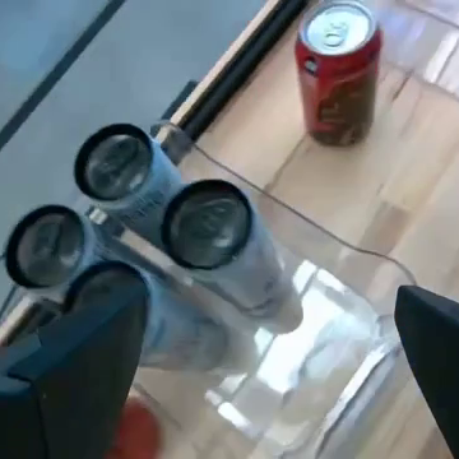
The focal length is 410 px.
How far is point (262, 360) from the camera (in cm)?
35.2
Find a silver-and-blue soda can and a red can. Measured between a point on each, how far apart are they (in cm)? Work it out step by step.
Silver-and-blue soda can: at (58, 242), depth: about 24.8 cm
Red can: at (338, 45), depth: about 29.6 cm
Gap across the image: about 22.9 cm
Depth gap = 29.6 - 24.8 = 4.8 cm
Distance = sqrt(gap across the image^2 + depth gap^2) = sqrt(22.9^2 + 4.8^2) = 23.4 cm
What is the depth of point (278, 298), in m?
0.325
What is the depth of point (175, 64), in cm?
159.1
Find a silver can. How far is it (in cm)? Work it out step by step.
Location: (125, 172)
Opposite edges: (108, 214), (157, 143)
Span in pixels = sqrt((157 - 108)^2 + (214 - 143)^2) = 86 px
Actual span: about 5.4 cm
Distance from the camera = focal length * actual span / span in pixels = 410 * 5.4 / 86 = 25.7 cm
